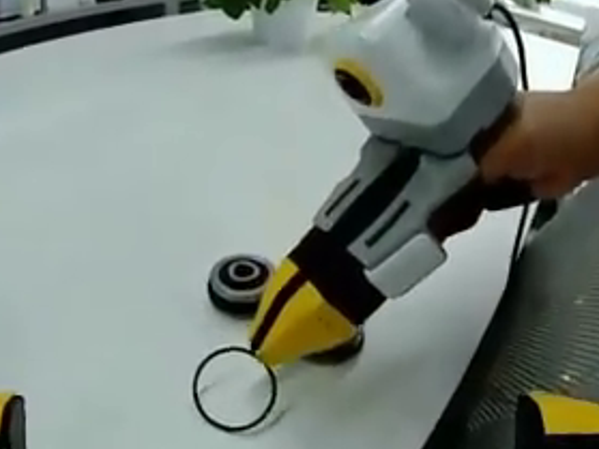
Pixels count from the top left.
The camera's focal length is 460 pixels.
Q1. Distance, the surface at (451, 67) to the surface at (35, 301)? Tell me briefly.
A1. About 286 millimetres apart.

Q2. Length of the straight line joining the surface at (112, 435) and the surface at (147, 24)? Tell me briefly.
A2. Estimated: 1258 millimetres.

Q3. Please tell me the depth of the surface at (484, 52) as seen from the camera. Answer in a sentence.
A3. Its depth is about 170 millimetres.

